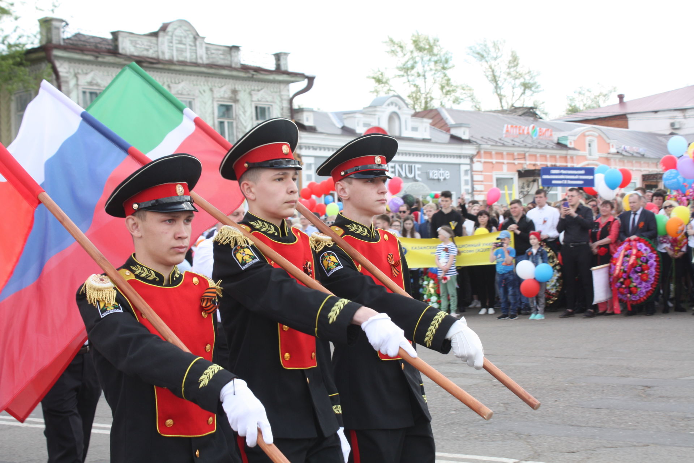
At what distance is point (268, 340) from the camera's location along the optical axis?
3348 mm

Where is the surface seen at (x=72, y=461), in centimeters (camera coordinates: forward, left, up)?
(511, 180, -151)

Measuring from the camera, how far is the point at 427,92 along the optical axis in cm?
4769

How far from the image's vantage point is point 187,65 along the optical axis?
2777 centimetres

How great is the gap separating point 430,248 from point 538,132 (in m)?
27.8

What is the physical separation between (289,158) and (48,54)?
23519mm

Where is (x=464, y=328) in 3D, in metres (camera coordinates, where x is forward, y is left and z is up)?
(3.20, -0.48, -0.40)

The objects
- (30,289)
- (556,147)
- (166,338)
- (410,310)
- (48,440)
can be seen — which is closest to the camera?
(166,338)

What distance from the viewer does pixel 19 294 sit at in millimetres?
4129

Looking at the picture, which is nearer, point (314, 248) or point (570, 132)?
point (314, 248)

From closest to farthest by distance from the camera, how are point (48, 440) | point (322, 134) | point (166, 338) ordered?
point (166, 338), point (48, 440), point (322, 134)

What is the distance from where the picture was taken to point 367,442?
3.56 m

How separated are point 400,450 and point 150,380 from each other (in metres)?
1.34

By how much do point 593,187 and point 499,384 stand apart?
824 cm

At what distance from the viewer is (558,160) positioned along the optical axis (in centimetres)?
4066

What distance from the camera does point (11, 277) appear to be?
4172 mm

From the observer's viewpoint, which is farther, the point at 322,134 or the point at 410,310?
the point at 322,134

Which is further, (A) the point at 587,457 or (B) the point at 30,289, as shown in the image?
(A) the point at 587,457

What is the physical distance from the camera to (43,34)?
81.3 ft

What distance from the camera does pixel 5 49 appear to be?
23.5 meters

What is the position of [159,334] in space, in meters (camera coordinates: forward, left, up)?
(2.98, 0.72, -0.39)

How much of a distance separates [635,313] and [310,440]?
32.2 ft

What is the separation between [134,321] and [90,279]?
269 mm
